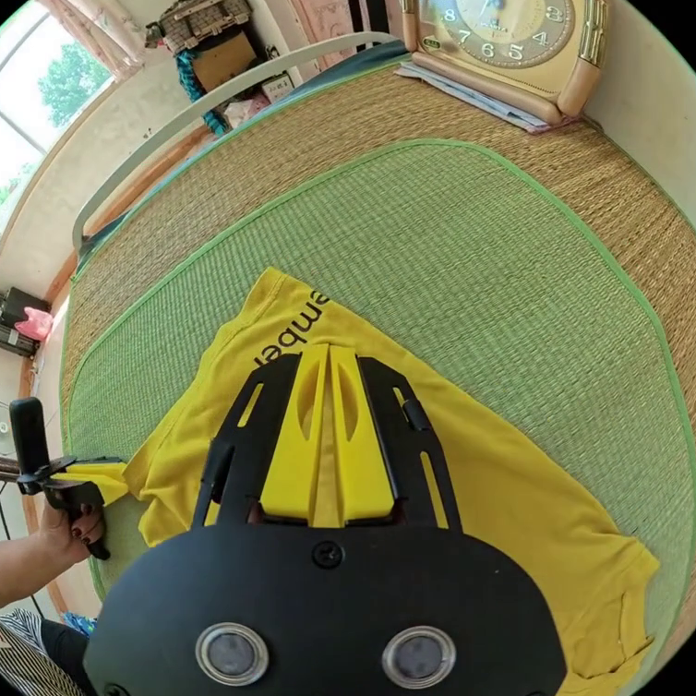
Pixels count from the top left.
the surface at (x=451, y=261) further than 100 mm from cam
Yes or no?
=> yes
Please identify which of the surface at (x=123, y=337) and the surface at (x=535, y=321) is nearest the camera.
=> surface at (x=535, y=321)
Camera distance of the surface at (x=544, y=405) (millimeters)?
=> 133
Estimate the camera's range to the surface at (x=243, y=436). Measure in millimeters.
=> 73
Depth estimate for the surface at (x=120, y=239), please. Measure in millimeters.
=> 320
